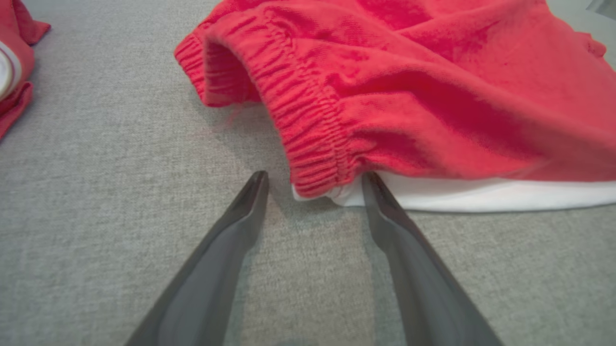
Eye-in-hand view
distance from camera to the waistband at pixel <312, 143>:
7.7 centimetres
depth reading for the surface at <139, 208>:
9.5 centimetres
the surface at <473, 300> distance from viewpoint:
8.7 centimetres
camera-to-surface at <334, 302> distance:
8.3 centimetres
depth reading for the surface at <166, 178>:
10.3 centimetres
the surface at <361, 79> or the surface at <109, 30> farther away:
The surface at <109, 30>
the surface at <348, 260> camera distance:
9.0 centimetres
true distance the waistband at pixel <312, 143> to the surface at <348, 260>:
4.8 centimetres
